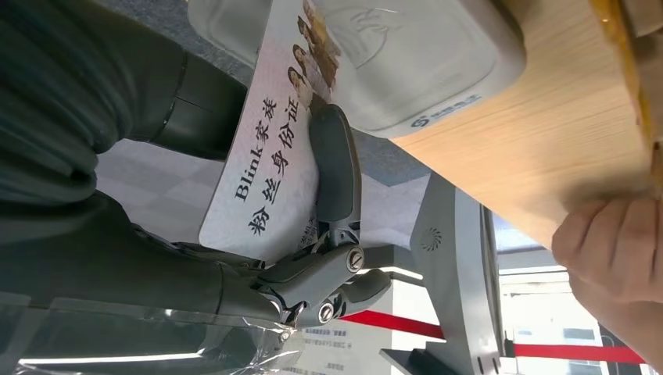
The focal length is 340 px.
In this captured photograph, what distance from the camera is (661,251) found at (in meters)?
0.246

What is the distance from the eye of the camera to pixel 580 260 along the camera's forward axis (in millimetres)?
286

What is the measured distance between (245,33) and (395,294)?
3.319m

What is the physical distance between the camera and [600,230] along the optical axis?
273 mm

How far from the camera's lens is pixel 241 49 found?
14.2cm

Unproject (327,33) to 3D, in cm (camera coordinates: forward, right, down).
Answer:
(13.1, -0.1, -6.2)

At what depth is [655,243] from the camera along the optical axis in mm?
248

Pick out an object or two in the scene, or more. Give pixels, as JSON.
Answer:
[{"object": "ID card", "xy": [270, 148]}, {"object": "card reader", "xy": [406, 58]}]

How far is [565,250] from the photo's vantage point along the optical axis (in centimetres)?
29.8

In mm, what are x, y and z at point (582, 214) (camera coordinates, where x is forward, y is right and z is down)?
(294, 222, 20)

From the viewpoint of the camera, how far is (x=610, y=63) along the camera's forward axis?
160mm

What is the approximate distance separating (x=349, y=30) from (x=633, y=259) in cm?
28.3

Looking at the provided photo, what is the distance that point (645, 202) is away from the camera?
0.867 ft
